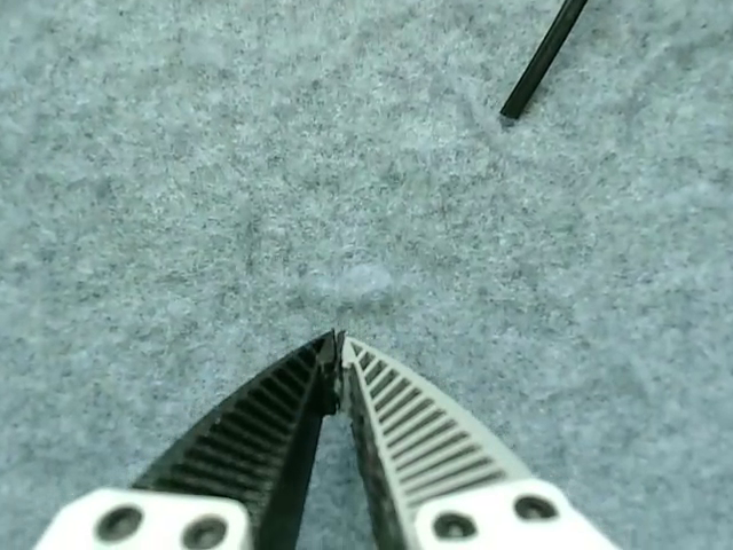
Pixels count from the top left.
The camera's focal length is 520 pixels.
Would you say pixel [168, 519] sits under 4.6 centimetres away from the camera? no
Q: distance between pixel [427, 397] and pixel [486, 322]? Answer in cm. About 3.9 centimetres.
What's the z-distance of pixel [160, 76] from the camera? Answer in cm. It's about 14.2 centimetres away.
